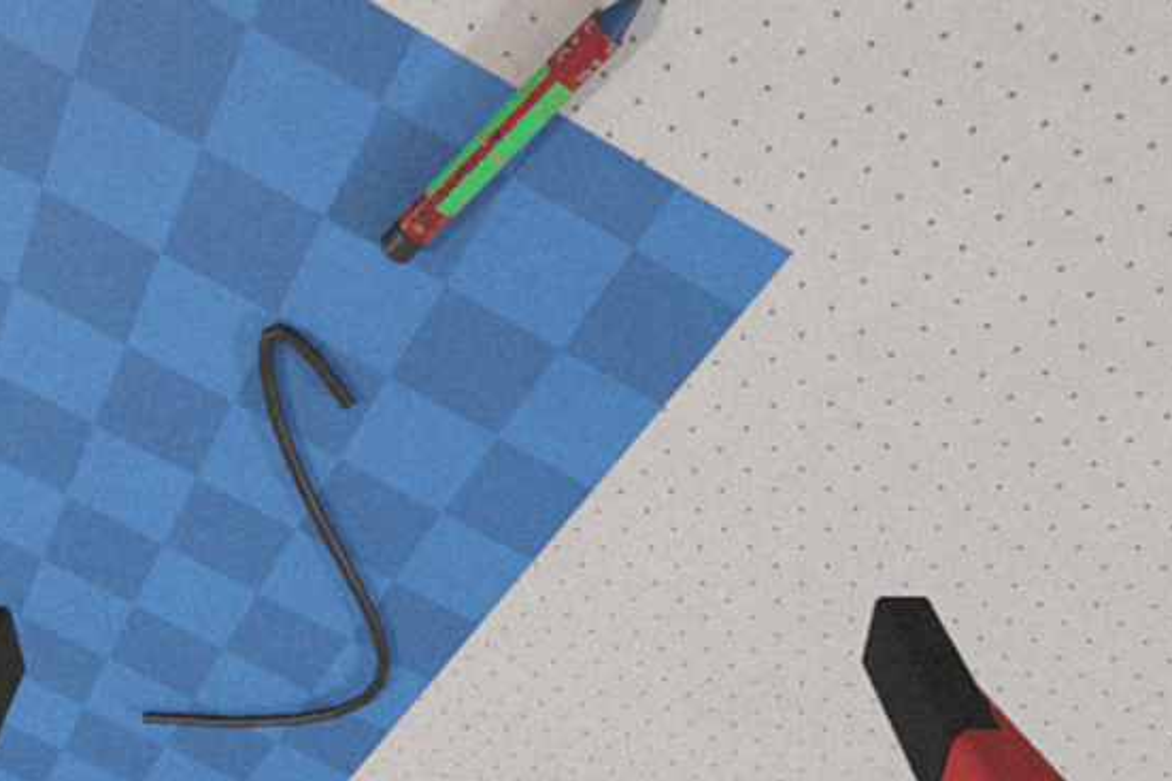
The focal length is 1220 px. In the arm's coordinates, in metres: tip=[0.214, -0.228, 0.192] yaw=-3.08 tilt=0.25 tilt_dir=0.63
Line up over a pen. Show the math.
Pen: at (509, 128)
Spot straight below the gripper: (587, 123)
Offset right in the image ≈ -0.016 m
Offset up in the image ≈ 0.002 m
Image right, in the arm's axes = (cos(yaw), sin(yaw)) = (cos(-3.08), sin(-3.08)) = (-0.998, -0.062)
Image up, in the arm's axes = (-sin(yaw), cos(yaw)) = (0.062, -0.998)
Move = offset right * image right + offset up * image up = -0.016 * (-0.998, -0.062) + 0.002 * (0.062, -0.998) = (0.016, -0.001) m
New position = tip + move = (0.214, -0.228) + (0.016, -0.001) = (0.230, -0.229) m
Distance to move = sqrt(0.016^2 + (-0.001)^2) = 0.016 m
Lined up before moving (within 0.02 m)? 0.016 < 0.02, so yes
